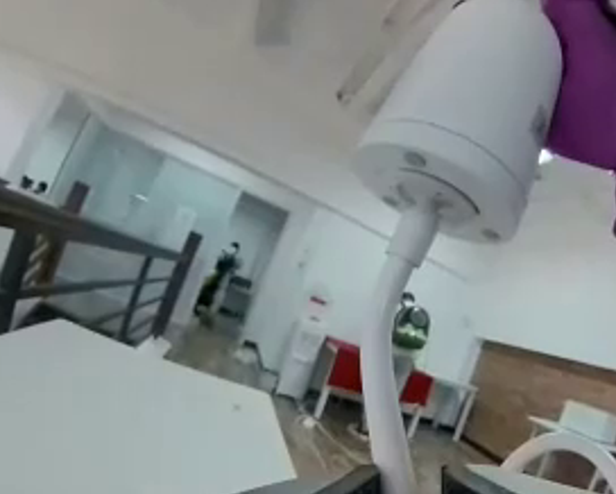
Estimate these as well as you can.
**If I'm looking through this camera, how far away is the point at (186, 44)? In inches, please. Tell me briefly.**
In camera coordinates, the point at (186, 44) has a depth of 167.4 inches.

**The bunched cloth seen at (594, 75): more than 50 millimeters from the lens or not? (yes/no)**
Yes

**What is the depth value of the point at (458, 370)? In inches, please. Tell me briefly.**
Along the camera's viewing axis, the point at (458, 370) is 176.3 inches out.

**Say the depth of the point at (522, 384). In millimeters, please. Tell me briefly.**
The point at (522, 384) has a depth from the camera of 3326 millimeters.

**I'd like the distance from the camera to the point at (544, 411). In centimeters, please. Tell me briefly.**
The point at (544, 411) appears at a camera distance of 285.9 centimeters.

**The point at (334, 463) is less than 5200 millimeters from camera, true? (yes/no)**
Yes

